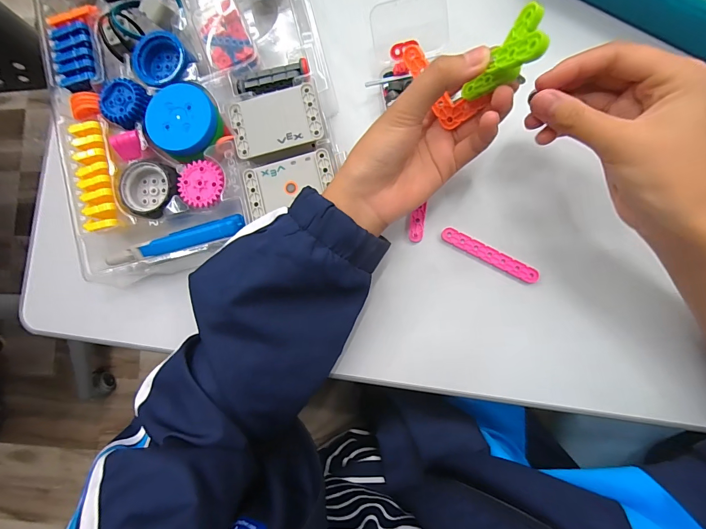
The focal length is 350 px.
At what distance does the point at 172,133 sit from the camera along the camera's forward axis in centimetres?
30.5

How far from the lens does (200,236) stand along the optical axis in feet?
0.983

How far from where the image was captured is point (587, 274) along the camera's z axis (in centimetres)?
30.1

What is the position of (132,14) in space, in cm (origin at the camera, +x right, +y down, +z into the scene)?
(-21.1, -23.9, 33.9)

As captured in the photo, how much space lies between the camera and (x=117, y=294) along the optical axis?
1.102 feet

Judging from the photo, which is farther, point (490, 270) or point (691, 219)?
point (490, 270)

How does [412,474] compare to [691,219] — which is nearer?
[691,219]

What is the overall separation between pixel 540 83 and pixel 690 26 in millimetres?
170

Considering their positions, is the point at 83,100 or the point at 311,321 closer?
the point at 311,321

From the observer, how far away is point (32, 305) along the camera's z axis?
338mm

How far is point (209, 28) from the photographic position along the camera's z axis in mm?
319

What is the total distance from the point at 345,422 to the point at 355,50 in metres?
0.430

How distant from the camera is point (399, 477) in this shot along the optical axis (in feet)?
1.087

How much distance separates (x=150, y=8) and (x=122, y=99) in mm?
87

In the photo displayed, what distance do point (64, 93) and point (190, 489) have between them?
0.360m

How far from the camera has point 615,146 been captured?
0.735 feet

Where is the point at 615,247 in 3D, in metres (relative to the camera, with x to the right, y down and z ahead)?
(0.217, -0.013, 0.299)

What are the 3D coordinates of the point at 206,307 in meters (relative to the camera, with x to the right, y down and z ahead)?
(-0.107, 0.031, 0.254)

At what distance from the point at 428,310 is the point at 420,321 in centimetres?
1.2

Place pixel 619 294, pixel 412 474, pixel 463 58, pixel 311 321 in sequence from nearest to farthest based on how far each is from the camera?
pixel 463 58
pixel 311 321
pixel 619 294
pixel 412 474

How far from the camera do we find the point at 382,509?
0.818 ft

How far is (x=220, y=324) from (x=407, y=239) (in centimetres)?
17.1

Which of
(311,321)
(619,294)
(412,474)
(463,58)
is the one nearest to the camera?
(463,58)
